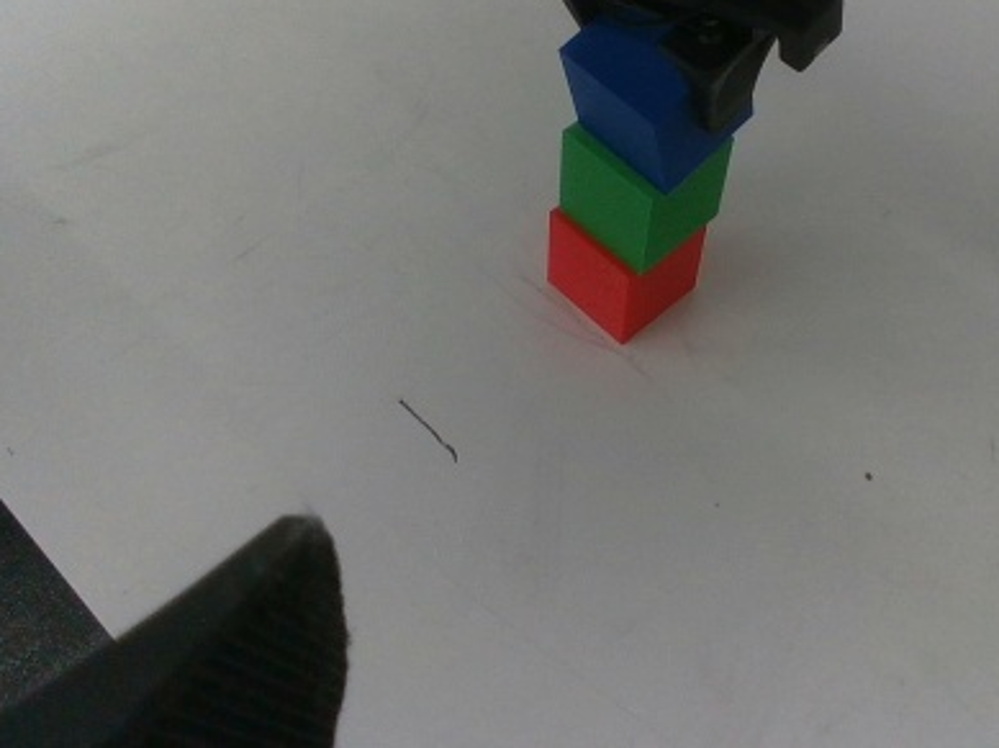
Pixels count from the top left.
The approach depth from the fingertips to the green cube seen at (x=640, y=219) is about 33.7 centimeters.
